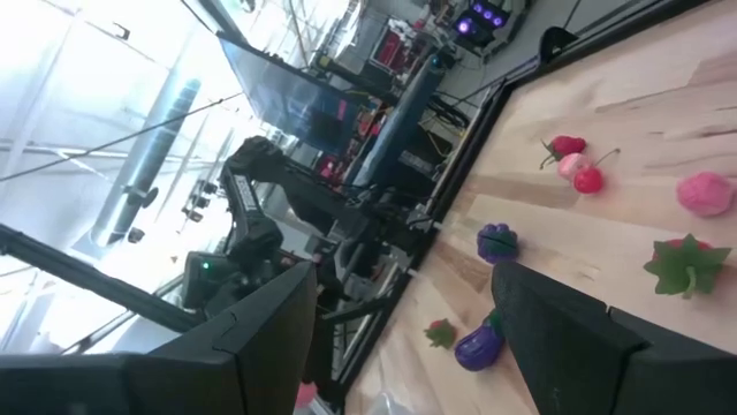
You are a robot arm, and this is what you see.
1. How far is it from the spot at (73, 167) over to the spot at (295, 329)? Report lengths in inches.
156.4
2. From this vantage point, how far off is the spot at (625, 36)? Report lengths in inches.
17.4
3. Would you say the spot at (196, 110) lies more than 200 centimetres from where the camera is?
Yes
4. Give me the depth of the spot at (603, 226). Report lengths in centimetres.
33.2
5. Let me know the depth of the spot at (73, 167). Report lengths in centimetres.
314.1
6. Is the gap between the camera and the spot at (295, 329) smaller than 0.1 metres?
Yes
